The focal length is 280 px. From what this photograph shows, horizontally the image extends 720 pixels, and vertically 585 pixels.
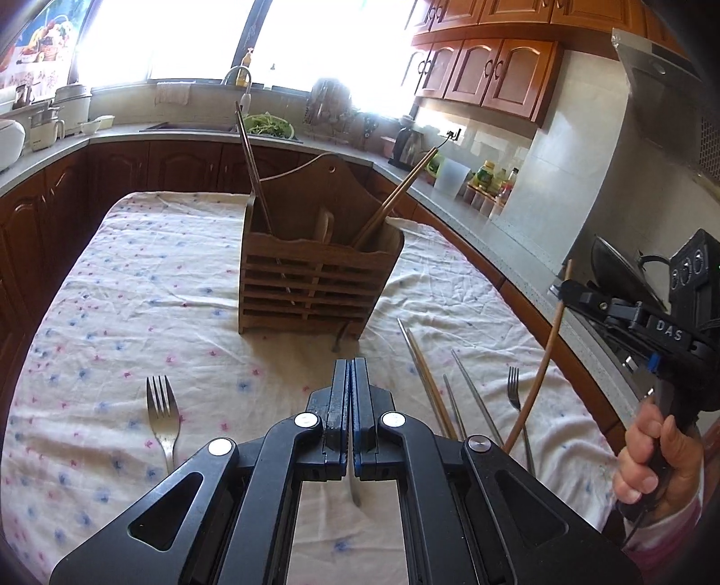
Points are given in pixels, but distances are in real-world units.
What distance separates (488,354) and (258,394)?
33.0 centimetres

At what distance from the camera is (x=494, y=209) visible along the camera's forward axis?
99.7 centimetres

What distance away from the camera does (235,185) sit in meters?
1.141

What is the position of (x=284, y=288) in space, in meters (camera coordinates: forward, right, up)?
(0.265, -0.060, 0.007)

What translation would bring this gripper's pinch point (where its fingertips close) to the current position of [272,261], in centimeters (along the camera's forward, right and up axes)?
(10.9, -6.6, 6.5)

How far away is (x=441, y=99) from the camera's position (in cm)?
116.4

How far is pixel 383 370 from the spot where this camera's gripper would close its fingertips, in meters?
0.182

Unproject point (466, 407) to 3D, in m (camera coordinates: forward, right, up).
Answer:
(0.287, 0.141, -0.131)

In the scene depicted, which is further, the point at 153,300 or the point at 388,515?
the point at 153,300

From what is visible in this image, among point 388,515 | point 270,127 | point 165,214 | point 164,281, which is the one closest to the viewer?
point 388,515

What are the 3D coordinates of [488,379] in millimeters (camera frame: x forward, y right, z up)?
(336, 196, -116)

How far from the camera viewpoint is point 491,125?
1168 millimetres

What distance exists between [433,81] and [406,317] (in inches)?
60.96

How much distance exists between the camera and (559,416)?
30.3cm

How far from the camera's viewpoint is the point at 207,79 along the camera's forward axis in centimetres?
120.2

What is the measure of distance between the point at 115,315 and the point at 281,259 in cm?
20.8

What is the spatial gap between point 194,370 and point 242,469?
0.196 metres

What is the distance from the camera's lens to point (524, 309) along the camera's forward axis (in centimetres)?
55.2

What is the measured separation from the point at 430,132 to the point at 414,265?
1641 millimetres

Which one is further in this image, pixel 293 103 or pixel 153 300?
pixel 293 103

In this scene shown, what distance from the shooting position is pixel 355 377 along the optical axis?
4.16 inches

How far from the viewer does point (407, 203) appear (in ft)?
3.304

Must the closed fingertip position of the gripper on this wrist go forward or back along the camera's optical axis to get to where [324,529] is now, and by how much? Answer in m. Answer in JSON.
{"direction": "forward", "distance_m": 0.020}

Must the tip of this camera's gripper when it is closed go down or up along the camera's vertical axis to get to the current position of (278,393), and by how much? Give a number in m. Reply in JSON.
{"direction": "down", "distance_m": 0.055}

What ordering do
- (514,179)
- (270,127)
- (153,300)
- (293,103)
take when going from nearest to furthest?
1. (153,300)
2. (514,179)
3. (270,127)
4. (293,103)

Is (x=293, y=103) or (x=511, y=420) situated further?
(x=293, y=103)

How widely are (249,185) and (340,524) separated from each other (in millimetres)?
1294
